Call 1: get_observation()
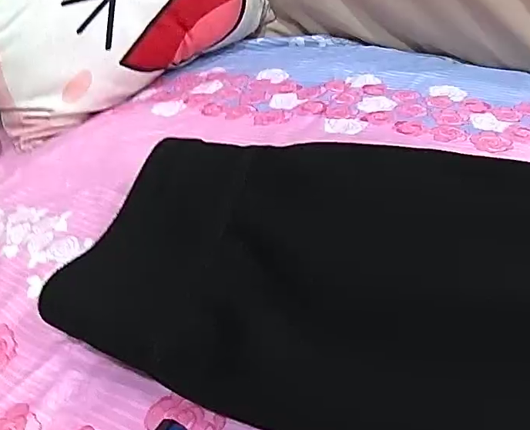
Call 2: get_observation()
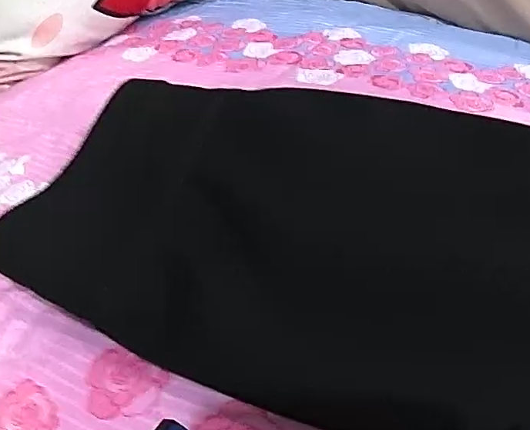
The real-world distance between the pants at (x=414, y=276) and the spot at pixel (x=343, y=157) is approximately 7.9 centimeters.
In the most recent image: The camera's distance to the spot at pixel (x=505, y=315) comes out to 17.3 centimeters.
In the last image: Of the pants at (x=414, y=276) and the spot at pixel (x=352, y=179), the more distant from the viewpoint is the spot at pixel (x=352, y=179).
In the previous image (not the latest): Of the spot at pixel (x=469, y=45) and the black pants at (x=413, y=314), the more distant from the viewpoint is the spot at pixel (x=469, y=45).
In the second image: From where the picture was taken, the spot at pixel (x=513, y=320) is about 17.1 centimeters away.
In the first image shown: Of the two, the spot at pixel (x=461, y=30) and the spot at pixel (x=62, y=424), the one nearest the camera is the spot at pixel (x=62, y=424).
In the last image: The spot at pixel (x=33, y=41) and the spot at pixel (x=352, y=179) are 40.1 centimeters apart.
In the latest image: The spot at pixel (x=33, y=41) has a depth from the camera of 44.1 centimeters.
